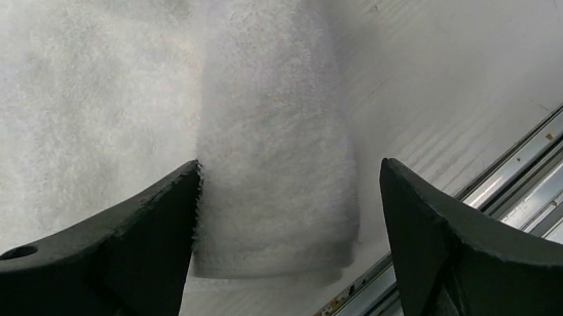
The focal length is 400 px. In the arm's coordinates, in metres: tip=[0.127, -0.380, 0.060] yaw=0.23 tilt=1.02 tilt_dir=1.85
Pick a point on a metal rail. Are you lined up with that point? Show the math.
Metal rail: at (556, 150)
Where the gripper would land if it went straight down: (293, 168)
Gap right in the image ~ 0.121 m
Gap up in the image ~ 0.010 m
Image right, in the arm's axes = (cos(yaw), sin(yaw)) = (cos(0.23), sin(0.23)) = (0.974, 0.228)
Image up, in the arm's axes = (-sin(yaw), cos(yaw)) = (-0.228, 0.974)
Move = gap right * image right + gap up * image up = 0.121 * (0.974, 0.228) + 0.010 * (-0.228, 0.974) = (0.116, 0.037) m
New position = tip + move = (0.127, -0.380) + (0.116, 0.037) = (0.243, -0.343) m
Length of the move = sqrt(0.116**2 + 0.037**2) = 0.122 m
Lined up (within 0.02 m)? 0.122 >= 0.02, so no
